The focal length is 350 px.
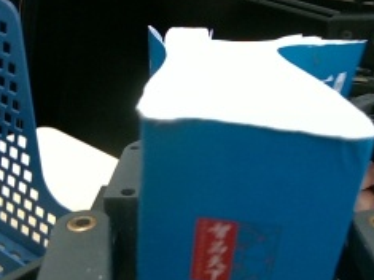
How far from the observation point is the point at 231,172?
61mm

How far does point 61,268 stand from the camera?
6.4 centimetres

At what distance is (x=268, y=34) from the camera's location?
114.6cm

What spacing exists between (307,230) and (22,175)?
1.208 ft

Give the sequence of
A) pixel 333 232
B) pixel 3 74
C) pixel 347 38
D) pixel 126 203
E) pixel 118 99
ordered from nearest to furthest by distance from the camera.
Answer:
pixel 333 232
pixel 126 203
pixel 347 38
pixel 3 74
pixel 118 99

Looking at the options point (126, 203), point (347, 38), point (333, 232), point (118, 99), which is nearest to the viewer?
point (333, 232)

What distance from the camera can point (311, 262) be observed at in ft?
0.205

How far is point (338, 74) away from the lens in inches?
7.68

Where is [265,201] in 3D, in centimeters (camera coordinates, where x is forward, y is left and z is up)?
(6.2, -1.4, -1.1)

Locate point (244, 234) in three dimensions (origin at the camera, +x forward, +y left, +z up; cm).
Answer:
(6.5, -1.1, -1.8)

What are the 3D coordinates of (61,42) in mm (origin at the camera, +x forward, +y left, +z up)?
(1629, 597, 464)

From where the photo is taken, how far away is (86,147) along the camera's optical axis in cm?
68.9

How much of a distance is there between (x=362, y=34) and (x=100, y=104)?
1.448m

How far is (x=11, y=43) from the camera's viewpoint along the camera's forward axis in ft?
1.086

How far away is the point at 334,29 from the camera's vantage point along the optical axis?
0.237 m

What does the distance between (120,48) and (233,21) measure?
51.7cm

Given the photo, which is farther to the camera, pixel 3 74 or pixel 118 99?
pixel 118 99

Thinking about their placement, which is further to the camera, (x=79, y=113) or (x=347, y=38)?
(x=79, y=113)

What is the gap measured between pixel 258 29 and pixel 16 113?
970 mm

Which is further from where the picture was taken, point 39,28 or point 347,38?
point 39,28

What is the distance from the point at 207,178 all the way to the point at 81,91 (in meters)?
1.645

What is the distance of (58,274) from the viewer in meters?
0.062

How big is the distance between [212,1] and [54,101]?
948 millimetres
